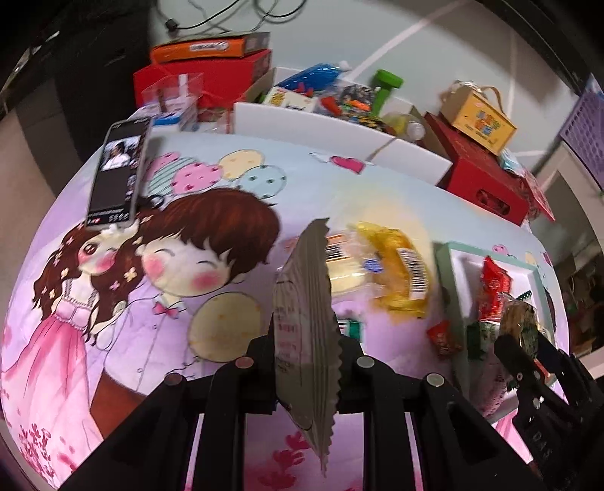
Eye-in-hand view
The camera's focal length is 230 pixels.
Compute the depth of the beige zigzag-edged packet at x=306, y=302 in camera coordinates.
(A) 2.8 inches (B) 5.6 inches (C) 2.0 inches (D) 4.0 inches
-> A
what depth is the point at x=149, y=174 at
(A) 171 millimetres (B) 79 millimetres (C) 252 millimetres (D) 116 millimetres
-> C
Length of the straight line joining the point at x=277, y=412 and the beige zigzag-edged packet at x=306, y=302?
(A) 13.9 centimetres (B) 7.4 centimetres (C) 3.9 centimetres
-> A
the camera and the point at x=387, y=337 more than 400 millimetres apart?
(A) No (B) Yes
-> A
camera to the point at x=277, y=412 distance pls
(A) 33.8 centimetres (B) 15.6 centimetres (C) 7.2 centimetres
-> B
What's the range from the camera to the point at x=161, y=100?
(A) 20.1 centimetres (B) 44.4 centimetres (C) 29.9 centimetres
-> C
